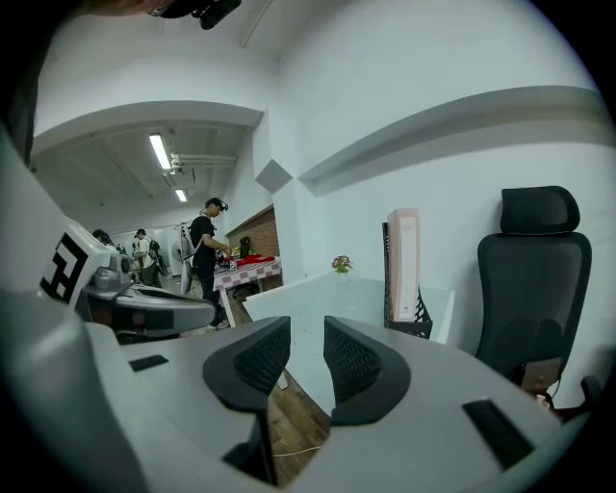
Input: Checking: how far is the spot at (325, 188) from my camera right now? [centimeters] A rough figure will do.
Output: about 102 cm
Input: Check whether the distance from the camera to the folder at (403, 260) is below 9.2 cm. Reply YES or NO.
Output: NO
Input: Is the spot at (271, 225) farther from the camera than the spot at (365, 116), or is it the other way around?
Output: the spot at (271, 225)
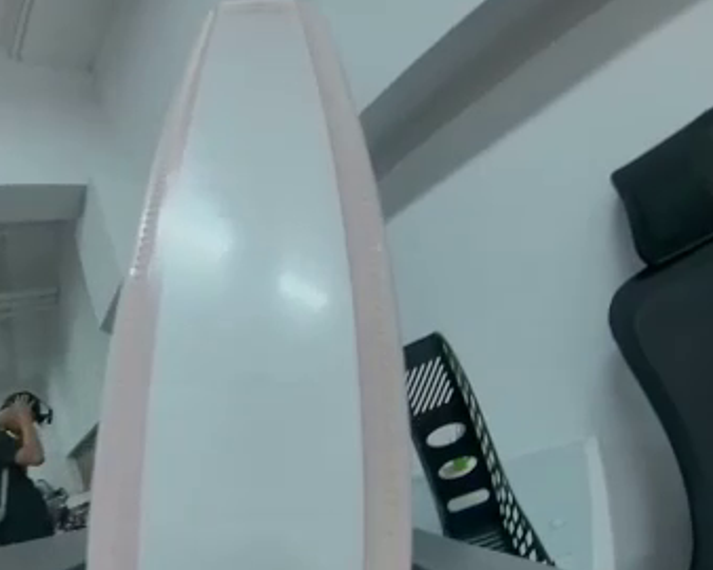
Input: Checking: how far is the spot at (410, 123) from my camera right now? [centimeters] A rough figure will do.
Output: about 73 cm
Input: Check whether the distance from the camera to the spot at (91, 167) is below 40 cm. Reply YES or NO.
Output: NO
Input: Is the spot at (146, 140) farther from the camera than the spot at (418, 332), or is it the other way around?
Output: the spot at (146, 140)
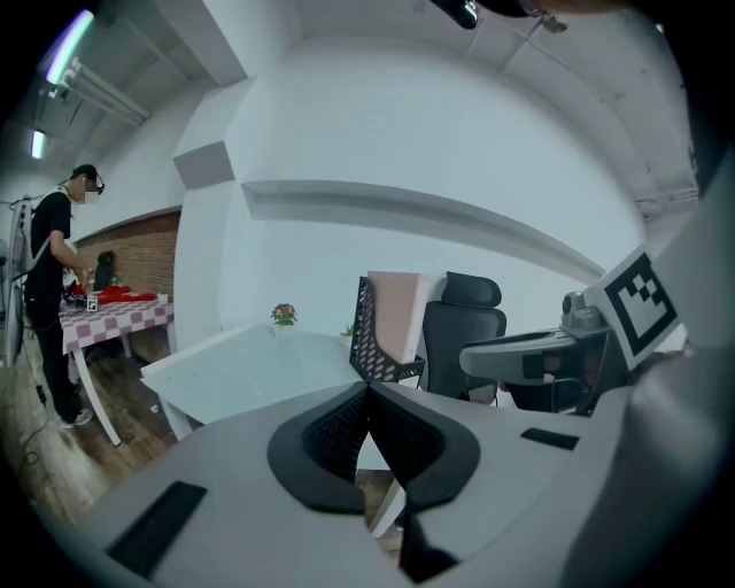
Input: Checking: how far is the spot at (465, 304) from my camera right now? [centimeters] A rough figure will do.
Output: about 80 cm
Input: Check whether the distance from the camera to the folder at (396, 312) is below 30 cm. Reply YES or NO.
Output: NO
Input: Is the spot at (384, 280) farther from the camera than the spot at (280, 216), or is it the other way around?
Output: the spot at (280, 216)
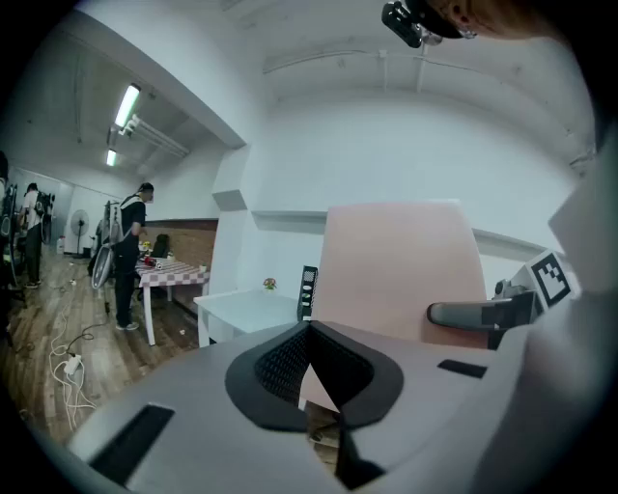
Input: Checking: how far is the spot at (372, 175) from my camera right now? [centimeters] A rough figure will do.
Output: about 99 cm
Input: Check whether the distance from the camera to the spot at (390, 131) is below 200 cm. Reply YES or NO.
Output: YES
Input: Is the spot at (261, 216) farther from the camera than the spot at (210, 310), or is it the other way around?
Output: the spot at (261, 216)
